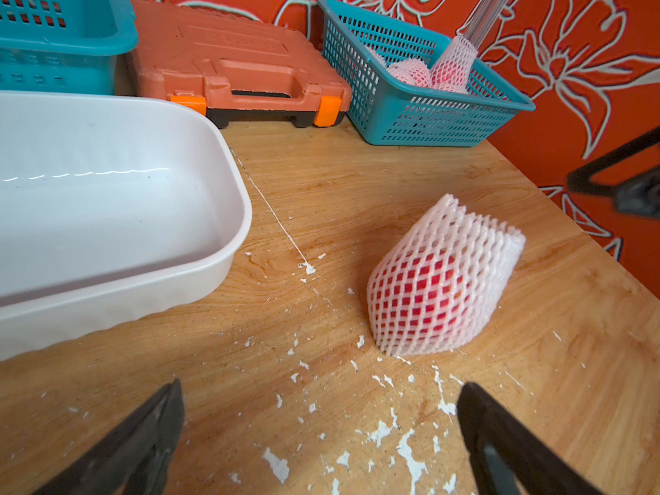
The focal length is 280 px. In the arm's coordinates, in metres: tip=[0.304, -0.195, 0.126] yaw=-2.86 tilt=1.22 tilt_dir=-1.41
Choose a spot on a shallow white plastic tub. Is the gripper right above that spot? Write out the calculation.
Shallow white plastic tub: pixel (88, 207)
Spot straight below the gripper: (268, 444)
Gap right in the picture ≈ -0.167 m
Gap up in the picture ≈ 0.142 m
Picture right, in the arm's axes = (cos(yaw), sin(yaw)) = (cos(-2.86), sin(-2.86)) = (-0.961, -0.278)
Picture up, in the arm's axes = (-sin(yaw), cos(yaw)) = (0.278, -0.961)
Move = gap right * picture right + gap up * picture up = -0.167 * (-0.961, -0.278) + 0.142 * (0.278, -0.961) = (0.200, -0.090) m
New position = tip + move = (0.304, -0.195) + (0.200, -0.090) = (0.504, -0.285) m
Distance to move = sqrt(0.200^2 + (-0.090)^2) = 0.219 m
Lined up (within 0.02 m)? 0.219 >= 0.02, so no
